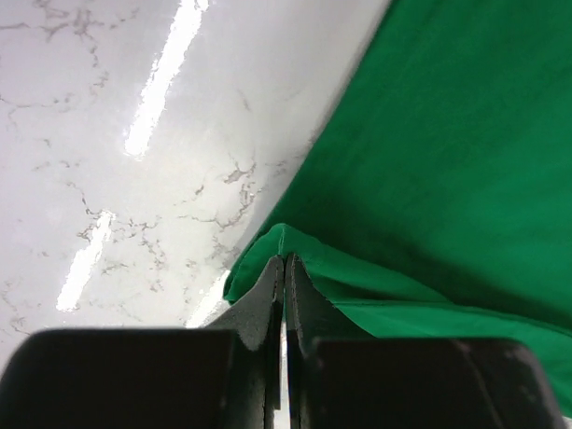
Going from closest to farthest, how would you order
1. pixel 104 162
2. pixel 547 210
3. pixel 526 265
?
1. pixel 104 162
2. pixel 547 210
3. pixel 526 265

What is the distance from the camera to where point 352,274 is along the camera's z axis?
209mm

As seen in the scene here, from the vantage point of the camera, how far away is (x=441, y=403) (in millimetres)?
30

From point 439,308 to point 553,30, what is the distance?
15.6cm

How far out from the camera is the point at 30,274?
22.9cm

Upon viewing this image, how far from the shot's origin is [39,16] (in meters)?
0.15

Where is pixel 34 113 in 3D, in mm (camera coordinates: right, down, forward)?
(-118, -48, 172)

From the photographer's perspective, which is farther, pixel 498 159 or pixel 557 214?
pixel 557 214

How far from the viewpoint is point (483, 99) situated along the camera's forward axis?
17.4cm

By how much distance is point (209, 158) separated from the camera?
18.9 cm

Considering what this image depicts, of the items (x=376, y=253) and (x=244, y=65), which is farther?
(x=376, y=253)

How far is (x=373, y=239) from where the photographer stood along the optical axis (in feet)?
0.72

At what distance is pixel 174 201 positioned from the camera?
203 millimetres

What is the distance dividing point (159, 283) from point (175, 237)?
0.138ft

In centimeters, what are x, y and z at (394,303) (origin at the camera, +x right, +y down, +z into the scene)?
(6.7, 5.5, 22.3)

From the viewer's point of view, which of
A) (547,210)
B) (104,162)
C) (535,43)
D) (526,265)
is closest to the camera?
(535,43)

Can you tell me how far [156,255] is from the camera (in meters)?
0.22

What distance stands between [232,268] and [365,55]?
5.62 inches

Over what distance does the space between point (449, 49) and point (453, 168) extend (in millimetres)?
61

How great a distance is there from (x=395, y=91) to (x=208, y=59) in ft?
0.28

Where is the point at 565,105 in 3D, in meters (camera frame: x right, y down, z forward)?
(0.137, -0.053, 0.177)
